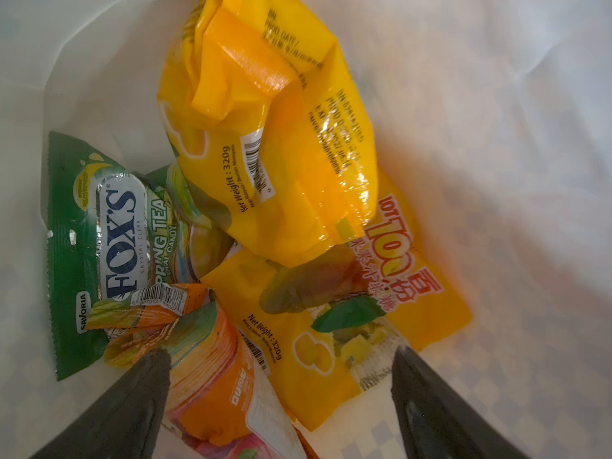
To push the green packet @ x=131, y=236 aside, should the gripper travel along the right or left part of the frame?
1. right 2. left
2. left
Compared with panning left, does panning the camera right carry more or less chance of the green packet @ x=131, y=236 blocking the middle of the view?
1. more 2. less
2. less
